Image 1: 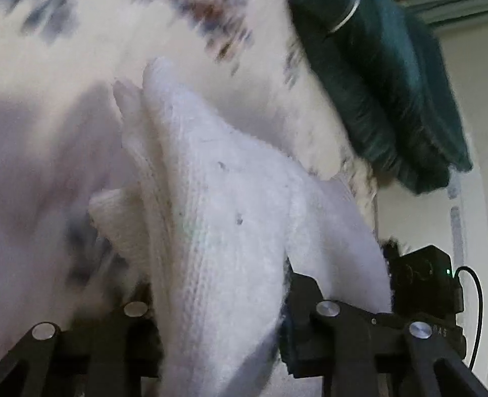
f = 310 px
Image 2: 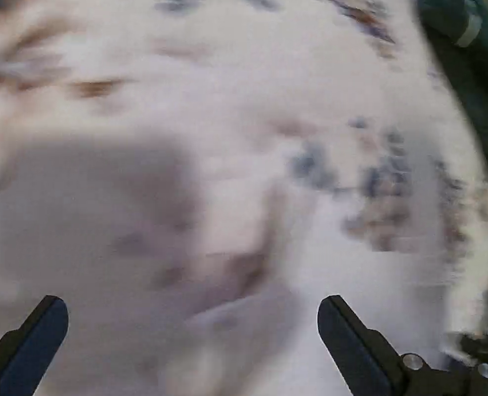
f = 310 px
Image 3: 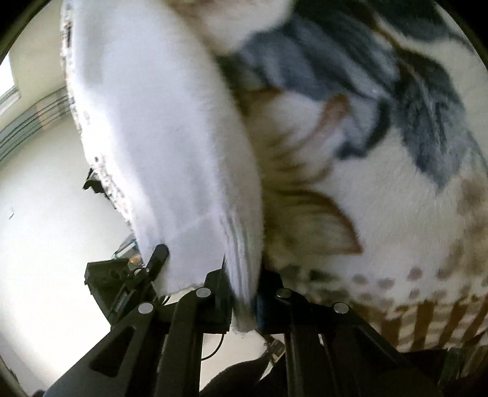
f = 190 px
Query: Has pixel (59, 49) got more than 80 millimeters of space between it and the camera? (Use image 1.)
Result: Yes
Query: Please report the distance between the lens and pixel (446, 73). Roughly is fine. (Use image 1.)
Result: The depth is 890 millimeters.
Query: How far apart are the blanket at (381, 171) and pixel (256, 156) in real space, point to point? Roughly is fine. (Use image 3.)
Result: Straight line: 63 millimeters.
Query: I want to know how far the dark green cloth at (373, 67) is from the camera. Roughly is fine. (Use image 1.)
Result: 636 millimeters from the camera.
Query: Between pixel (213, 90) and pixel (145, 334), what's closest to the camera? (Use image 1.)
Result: That's pixel (145, 334).
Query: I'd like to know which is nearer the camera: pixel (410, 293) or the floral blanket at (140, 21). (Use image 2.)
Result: The floral blanket at (140, 21) is closer to the camera.
